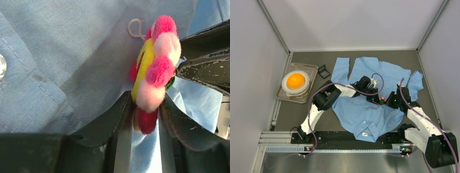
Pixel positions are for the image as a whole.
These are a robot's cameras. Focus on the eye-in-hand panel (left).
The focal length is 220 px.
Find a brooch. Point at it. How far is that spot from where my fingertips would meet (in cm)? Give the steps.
Where the fingertips would meet: pixel (144, 95), depth ≈ 14.9 cm
Brooch: pixel (155, 72), depth ≈ 10.7 cm
Ahead = object depth − fingertip depth = 10.7 − 14.9 = -4.2 cm
Right of the fingertips ≈ 0.5 cm
Down from the fingertips ≈ -1.6 cm
Total distance = √(ahead² + right² + down²) = √((-4.2)² + 0.5² + (-1.6)²) = 4.5 cm
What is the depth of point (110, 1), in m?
0.118
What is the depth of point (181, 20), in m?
0.153
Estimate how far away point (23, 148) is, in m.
0.033
